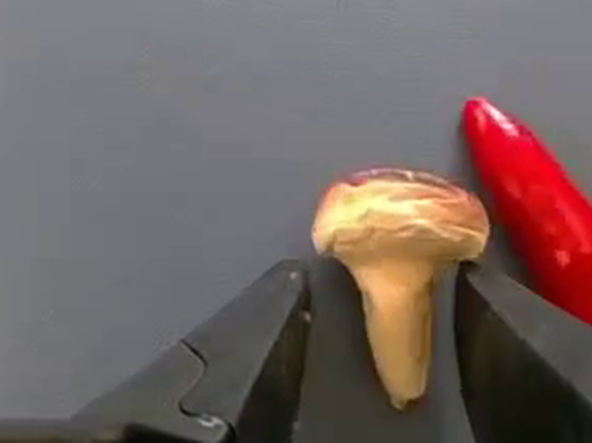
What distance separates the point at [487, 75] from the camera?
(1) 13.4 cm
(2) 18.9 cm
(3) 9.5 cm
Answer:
1
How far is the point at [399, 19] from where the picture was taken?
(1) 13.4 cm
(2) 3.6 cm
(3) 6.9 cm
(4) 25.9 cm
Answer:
1
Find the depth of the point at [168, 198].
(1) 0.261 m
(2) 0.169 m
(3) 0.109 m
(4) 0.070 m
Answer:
3
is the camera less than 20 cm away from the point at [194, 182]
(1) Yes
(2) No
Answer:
1
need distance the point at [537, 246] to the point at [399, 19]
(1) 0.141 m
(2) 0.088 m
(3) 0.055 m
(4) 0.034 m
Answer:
3
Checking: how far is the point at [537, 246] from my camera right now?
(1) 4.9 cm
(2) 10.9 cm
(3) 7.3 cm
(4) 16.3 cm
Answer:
2
